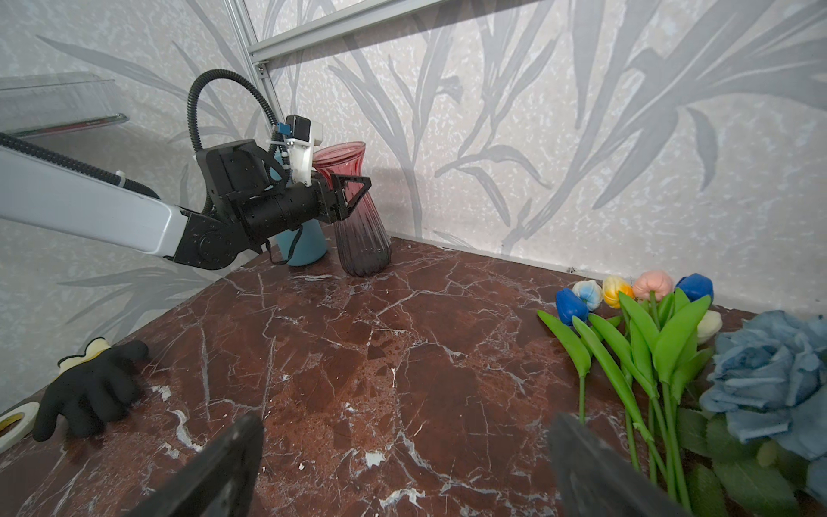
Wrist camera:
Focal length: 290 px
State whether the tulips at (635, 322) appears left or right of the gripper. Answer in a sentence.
It's right for the tulips at (635, 322).
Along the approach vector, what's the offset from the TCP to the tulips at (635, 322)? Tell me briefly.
Around 8 inches forward.
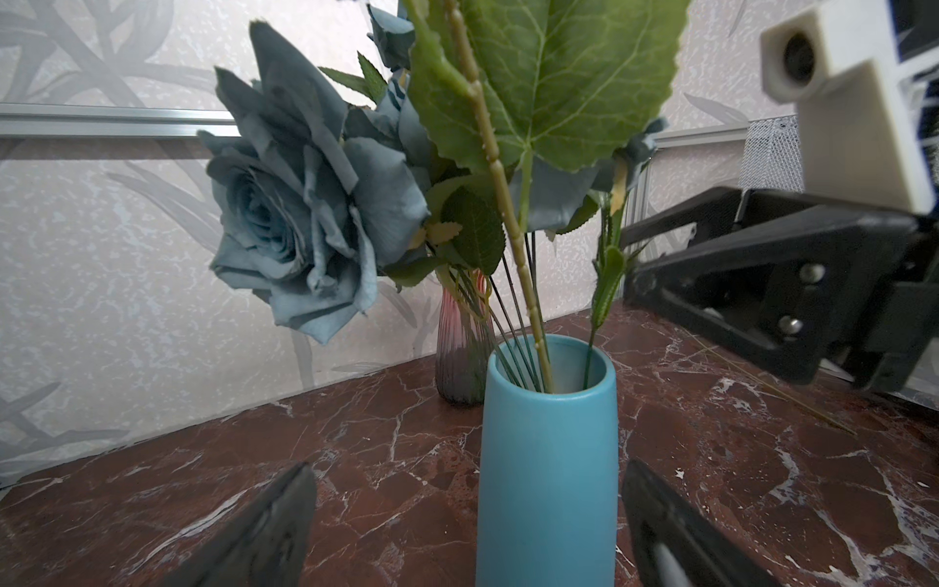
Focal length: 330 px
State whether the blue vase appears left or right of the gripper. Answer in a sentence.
It's right for the blue vase.
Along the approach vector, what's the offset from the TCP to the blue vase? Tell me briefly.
Around 2 inches forward.
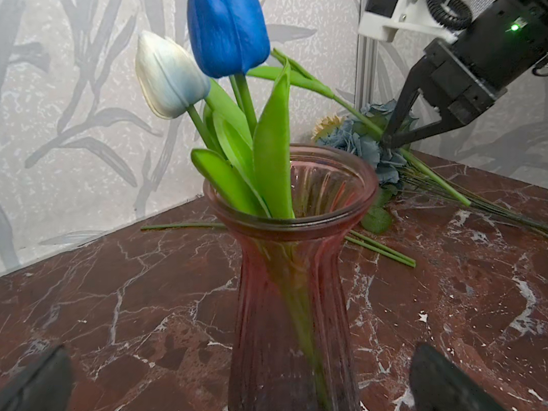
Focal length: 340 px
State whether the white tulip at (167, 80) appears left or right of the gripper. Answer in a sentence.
It's left for the white tulip at (167, 80).
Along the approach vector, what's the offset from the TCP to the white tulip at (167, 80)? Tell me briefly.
Around 4 inches forward.
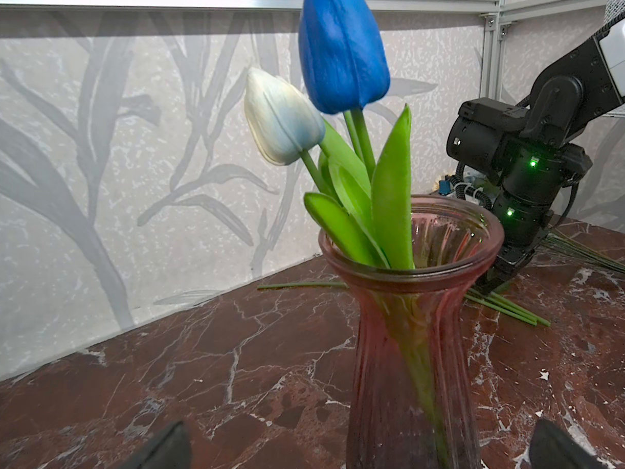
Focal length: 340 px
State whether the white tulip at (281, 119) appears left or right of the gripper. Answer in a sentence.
It's left for the white tulip at (281, 119).
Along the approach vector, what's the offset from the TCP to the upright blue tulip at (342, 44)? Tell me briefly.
Around 2 inches forward.
